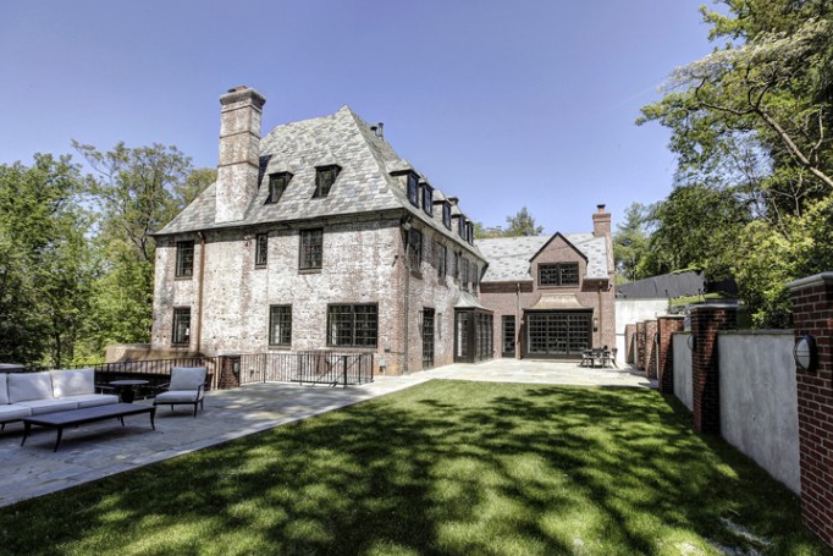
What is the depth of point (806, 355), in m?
3.58
